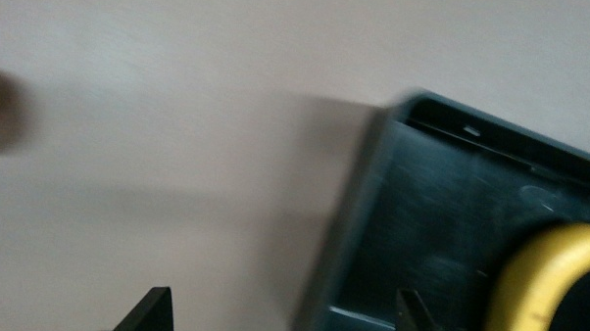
Operator: Estimate the straight-line distance from the gripper tips to the banana.
A: 0.25 m
B: 0.40 m
Robot: A
